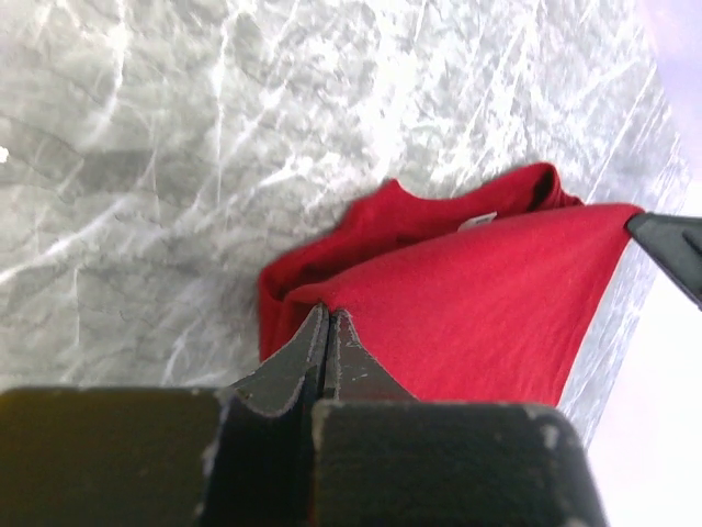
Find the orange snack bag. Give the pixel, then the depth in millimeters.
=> not found
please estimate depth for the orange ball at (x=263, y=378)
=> not in view
